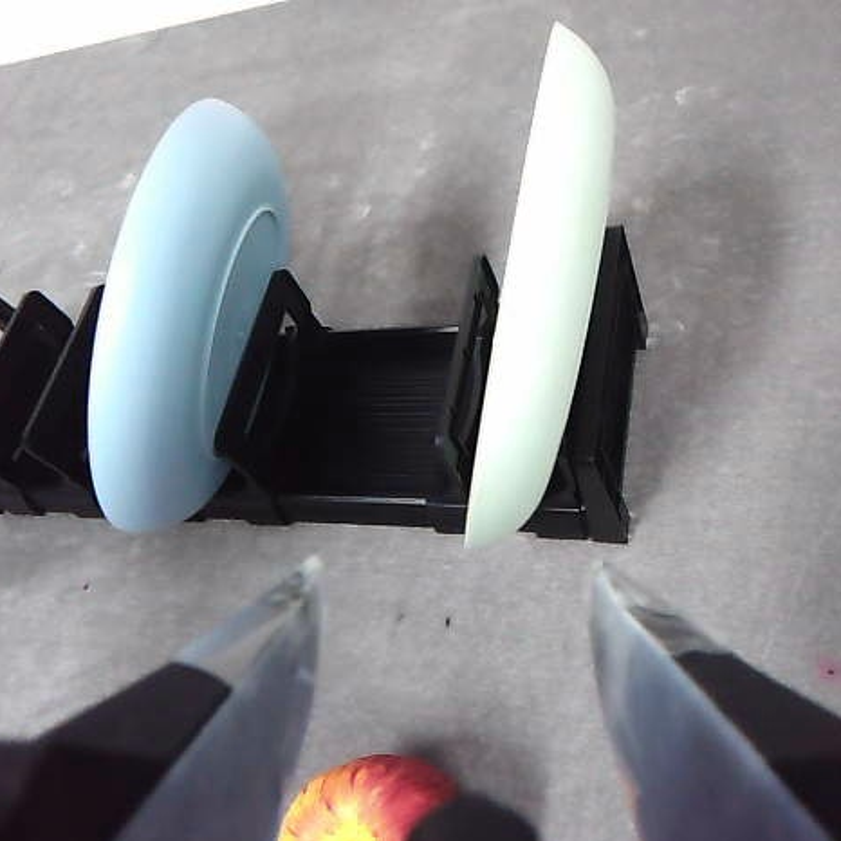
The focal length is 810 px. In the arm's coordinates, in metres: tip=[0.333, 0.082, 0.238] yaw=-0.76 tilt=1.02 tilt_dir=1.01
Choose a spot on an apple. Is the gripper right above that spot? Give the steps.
Apple: at (354, 816)
Going straight down, the gripper lands at: (630, 835)
Error right in the picture ≈ -0.088 m
Error up in the picture ≈ -0.001 m
Picture right, in the arm's axes = (cos(yaw), sin(yaw)) = (cos(-0.76), sin(-0.76)) = (0.725, -0.689)
Picture up, in the arm's axes = (-sin(yaw), cos(yaw)) = (0.689, 0.725)
Move = error right × picture right + error up × picture up = -0.088 × (0.725, -0.689) + (-0.001) × (0.689, 0.725) = (-0.064, 0.060) m
Goal = tip + move = (0.333, 0.082) + (-0.064, 0.060) = (0.269, 0.142) m
Distance to move = √((-0.064)² + 0.060²) = 0.088 m
Lined up (within 0.02 m)? 0.088 ≥ 0.02, so no
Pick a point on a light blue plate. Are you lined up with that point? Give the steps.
Light blue plate: at (201, 244)
Going straight down, the gripper lands at: (630, 835)
Error right in the picture ≈ -0.120 m
Error up in the picture ≈ 0.180 m
Picture right, in the arm's axes = (cos(yaw), sin(yaw)) = (cos(-0.76), sin(-0.76)) = (0.725, -0.689)
Picture up, in the arm's axes = (-sin(yaw), cos(yaw)) = (0.689, 0.725)
Move = error right × picture right + error up × picture up = -0.120 × (0.725, -0.689) + 0.180 × (0.689, 0.725) = (0.037, 0.213) m
Goal = tip + move = (0.333, 0.082) + (0.037, 0.213) = (0.370, 0.295) m
Distance to move = √(0.037² + 0.213²) = 0.216 m
Lined up (within 0.02 m)? 0.216 ≥ 0.02, so no
